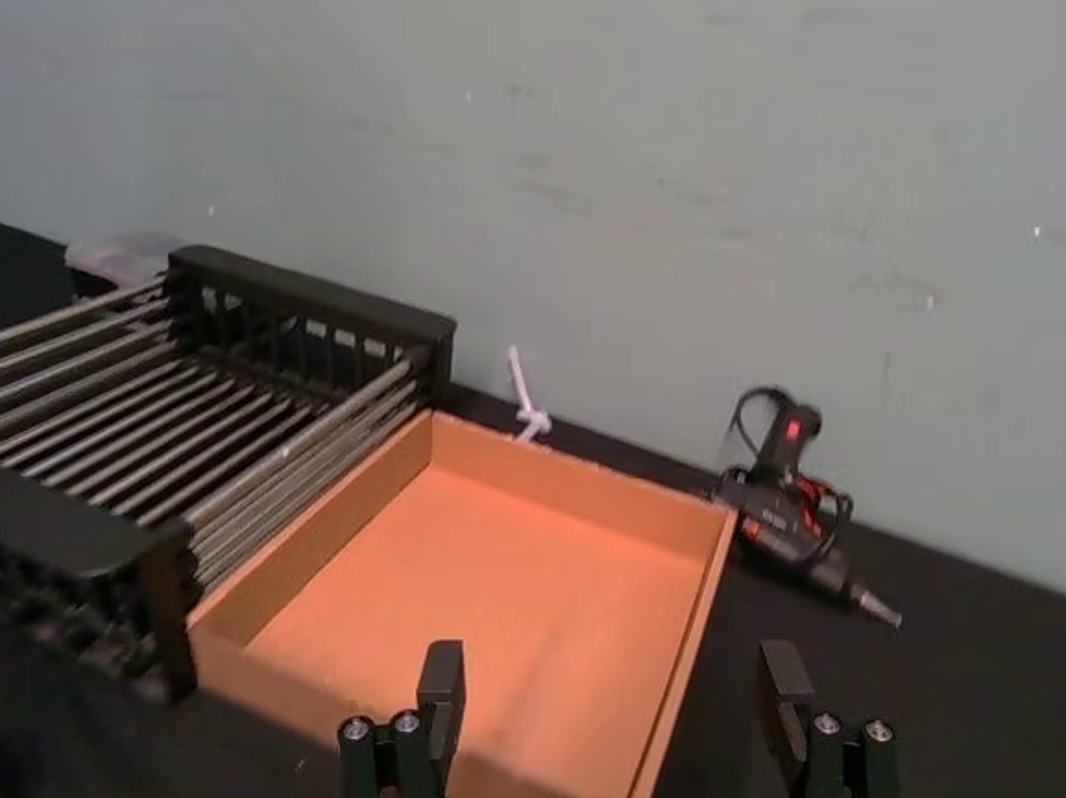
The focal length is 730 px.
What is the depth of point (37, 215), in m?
0.698
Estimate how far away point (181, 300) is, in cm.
49.8
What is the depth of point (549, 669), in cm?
35.1
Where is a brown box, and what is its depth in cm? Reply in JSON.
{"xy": [571, 571], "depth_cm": 41.1}
